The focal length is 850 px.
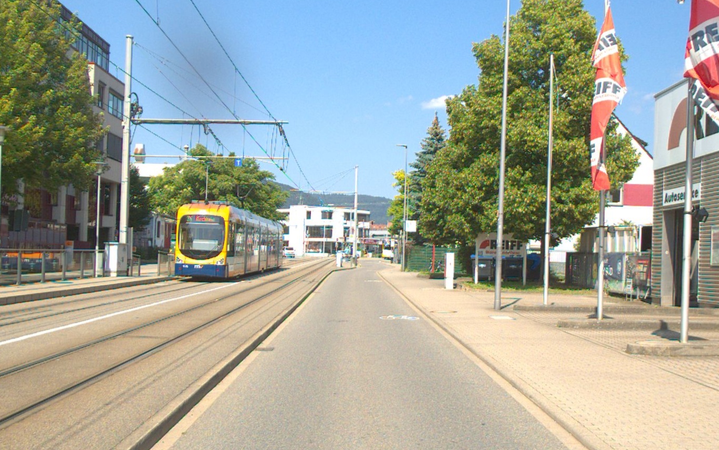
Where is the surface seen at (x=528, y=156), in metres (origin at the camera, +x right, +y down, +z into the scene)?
(7.23, -2.77, 36.49)

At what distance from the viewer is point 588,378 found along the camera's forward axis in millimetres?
10083

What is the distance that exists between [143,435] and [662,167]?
80.8 ft

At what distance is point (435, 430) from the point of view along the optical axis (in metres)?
7.23

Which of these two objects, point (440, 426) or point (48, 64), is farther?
point (48, 64)

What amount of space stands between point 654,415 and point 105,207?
74.7 meters

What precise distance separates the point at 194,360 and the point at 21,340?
3.13 m

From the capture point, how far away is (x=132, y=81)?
37.2 metres

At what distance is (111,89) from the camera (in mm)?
71031

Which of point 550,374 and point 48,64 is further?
point 48,64

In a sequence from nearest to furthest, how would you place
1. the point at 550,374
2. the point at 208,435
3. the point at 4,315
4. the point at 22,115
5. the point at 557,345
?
the point at 208,435 → the point at 550,374 → the point at 557,345 → the point at 4,315 → the point at 22,115

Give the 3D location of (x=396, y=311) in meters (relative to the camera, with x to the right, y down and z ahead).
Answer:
(0.98, 2.18, 22.46)

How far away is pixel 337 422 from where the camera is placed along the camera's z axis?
7.59 m

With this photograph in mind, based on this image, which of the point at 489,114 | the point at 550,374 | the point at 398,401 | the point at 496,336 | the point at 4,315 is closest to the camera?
the point at 398,401

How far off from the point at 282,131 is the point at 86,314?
70.4 ft

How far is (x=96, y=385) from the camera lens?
8.52m

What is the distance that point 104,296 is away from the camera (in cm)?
2338

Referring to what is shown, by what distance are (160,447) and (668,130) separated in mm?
24090

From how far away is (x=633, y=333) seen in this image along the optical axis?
51.9 feet

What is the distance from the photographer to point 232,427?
734 cm

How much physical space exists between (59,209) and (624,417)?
59481mm

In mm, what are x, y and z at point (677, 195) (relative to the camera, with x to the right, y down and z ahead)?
(9866, -860, 26392)

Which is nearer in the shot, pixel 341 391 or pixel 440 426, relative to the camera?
pixel 440 426
